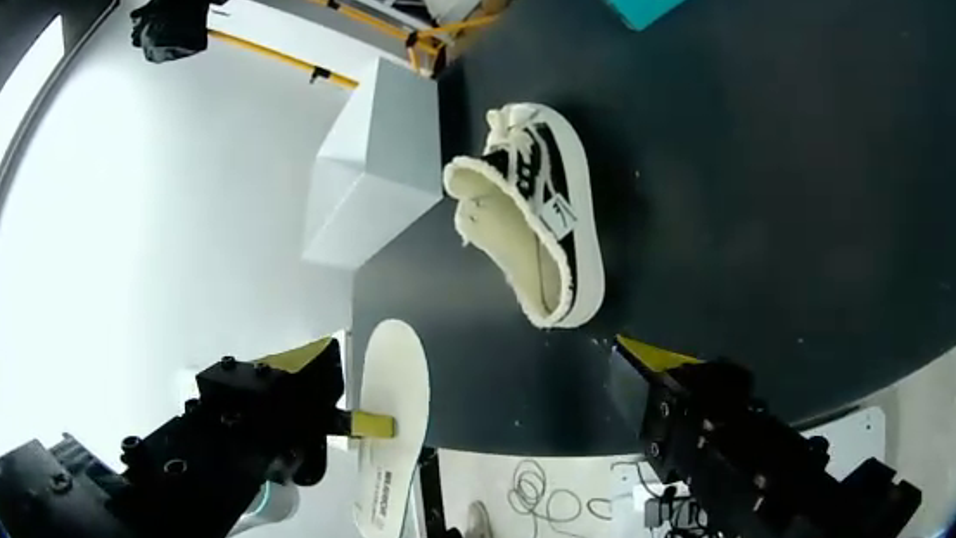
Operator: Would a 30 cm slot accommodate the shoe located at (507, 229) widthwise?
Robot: yes
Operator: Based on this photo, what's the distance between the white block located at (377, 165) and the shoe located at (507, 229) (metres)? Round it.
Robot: The straight-line distance between the white block located at (377, 165) and the shoe located at (507, 229) is 0.27 m.
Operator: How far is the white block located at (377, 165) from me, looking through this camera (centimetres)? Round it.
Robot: The range from the camera to the white block located at (377, 165) is 53 cm.
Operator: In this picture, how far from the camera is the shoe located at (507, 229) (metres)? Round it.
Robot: The z-distance from the camera to the shoe located at (507, 229) is 0.36 m.
